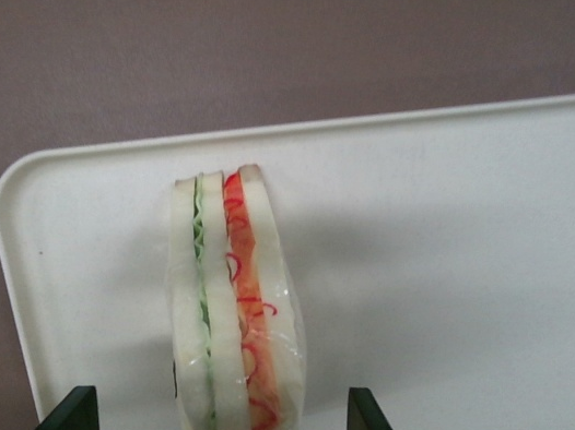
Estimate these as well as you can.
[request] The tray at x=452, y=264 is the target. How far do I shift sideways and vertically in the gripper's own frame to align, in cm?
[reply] right 12.8 centimeters, then up 3.3 centimeters
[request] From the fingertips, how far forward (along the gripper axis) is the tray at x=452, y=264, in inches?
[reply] 3.7 inches
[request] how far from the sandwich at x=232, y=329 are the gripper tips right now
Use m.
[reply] 0.025 meters
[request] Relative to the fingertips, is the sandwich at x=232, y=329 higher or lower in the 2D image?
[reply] higher
